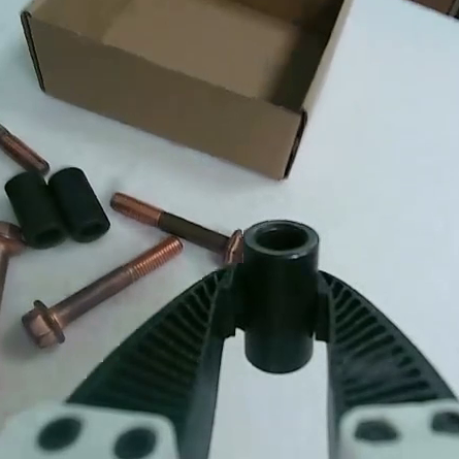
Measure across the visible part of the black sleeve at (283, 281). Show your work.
Physical span ≈ 4.4 cm
Endpoints: (283, 220), (283, 373)
Span in pixels = 373 - 220 = 153 px
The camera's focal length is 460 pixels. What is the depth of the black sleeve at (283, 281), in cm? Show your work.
Distance = focal length × physical span / span in pixels = 460 × 4.4 / 153 = 13.2 cm
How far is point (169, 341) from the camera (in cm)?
10.0
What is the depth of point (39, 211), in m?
0.21
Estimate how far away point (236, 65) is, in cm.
31.8
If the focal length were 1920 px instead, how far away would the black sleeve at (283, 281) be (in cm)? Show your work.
Distance = focal length × physical span / span in pixels = 1920 × 4.4 / 153 = 55.2 cm
